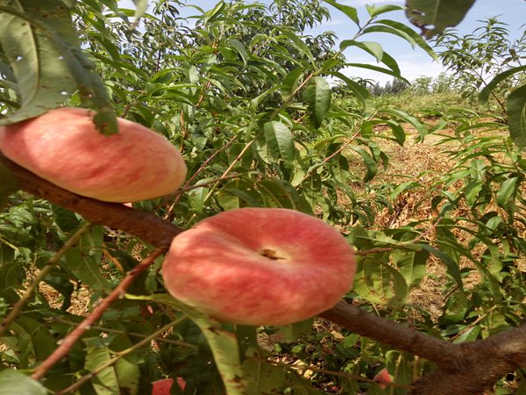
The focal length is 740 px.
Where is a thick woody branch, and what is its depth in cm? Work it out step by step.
Pixel: (392, 333)
Edge pixels: (322, 312), (460, 362)
Size in pixels = √((460 − 322)² + (362 − 312)²) = 147 px
Real size ≈ 6.9 cm
Distance = focal length × real size ÷ size in pixels = 740 × 6.9 ÷ 147 = 34.7 cm
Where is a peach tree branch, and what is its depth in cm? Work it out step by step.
Pixel: (95, 315)
Edge pixels: (33, 378), (163, 247)
Size in pixels = √((163 − 33)² + (378 − 247)²) = 185 px
Real size ≈ 6.8 cm
Distance = focal length × real size ÷ size in pixels = 740 × 6.8 ÷ 185 = 27.2 cm
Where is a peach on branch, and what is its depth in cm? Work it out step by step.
Pixel: (260, 266)
Edge pixels: (162, 268), (355, 266)
Size in pixels = √((355 − 162)² + (268 − 266)²) = 193 px
Real size ≈ 7.5 cm
Distance = focal length × real size ÷ size in pixels = 740 × 7.5 ÷ 193 = 28.8 cm
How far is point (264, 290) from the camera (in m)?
0.281
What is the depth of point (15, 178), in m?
0.298
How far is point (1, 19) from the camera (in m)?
0.314
